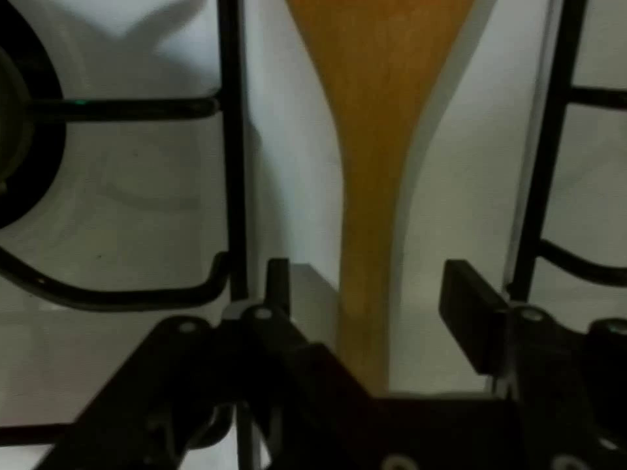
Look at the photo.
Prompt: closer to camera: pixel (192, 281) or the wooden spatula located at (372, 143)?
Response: the wooden spatula located at (372, 143)

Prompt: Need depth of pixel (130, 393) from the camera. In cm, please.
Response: I'd say 9 cm.

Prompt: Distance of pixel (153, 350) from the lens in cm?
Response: Approximately 10 cm.

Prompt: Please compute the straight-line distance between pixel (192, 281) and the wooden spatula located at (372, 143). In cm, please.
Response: About 9 cm apart.

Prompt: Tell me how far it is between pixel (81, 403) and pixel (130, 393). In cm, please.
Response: About 15 cm.

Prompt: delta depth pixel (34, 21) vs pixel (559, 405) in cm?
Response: Depth difference is 7 cm.

